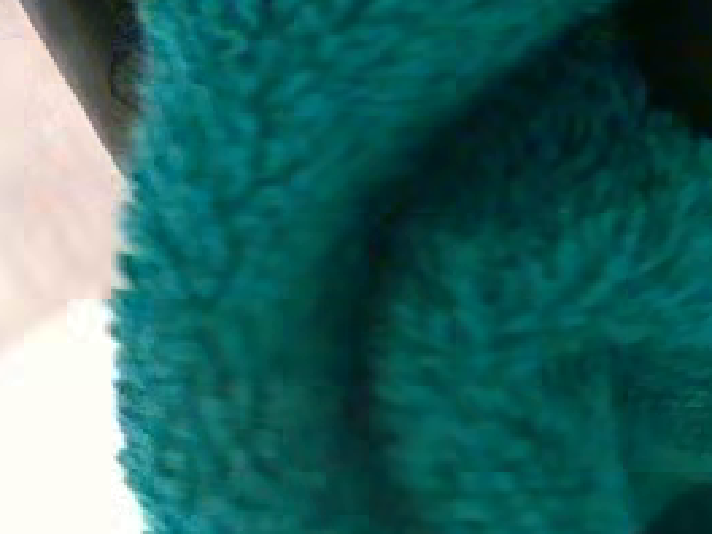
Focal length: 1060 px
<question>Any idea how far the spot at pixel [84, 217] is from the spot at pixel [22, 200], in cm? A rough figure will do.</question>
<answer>4 cm</answer>
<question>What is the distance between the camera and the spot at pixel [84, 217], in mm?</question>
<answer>661 mm</answer>
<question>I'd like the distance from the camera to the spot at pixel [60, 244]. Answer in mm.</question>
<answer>664 mm</answer>
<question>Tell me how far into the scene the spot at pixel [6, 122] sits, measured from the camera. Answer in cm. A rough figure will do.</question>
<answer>64 cm</answer>
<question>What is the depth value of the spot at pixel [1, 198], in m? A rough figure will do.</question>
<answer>0.65 m</answer>
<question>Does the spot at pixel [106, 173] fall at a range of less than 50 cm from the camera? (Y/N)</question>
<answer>N</answer>
